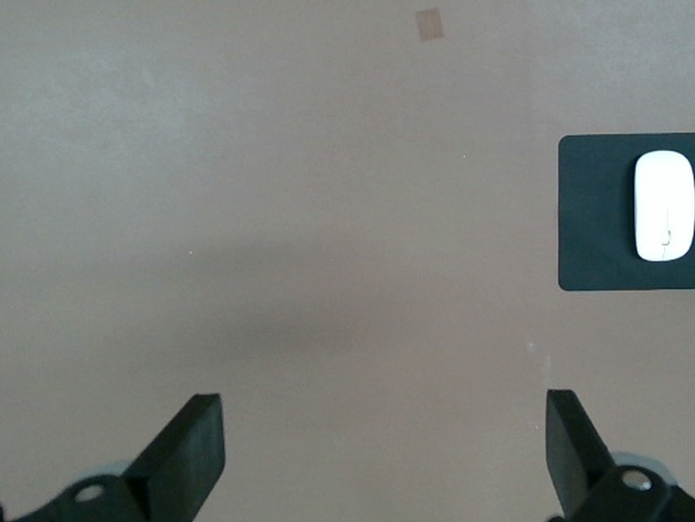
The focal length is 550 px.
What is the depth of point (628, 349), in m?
0.578
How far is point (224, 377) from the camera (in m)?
0.597
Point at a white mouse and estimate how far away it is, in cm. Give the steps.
Position in the image: (663, 178)
Edge pixels: (664, 150), (664, 260)
Span in the image = 260 - 150 = 110 px
Physical span ≈ 11.0 cm
Depth = focal length · physical span / span in the image = 550 · 11.0 / 110 = 55.0 cm
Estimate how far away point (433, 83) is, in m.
0.551
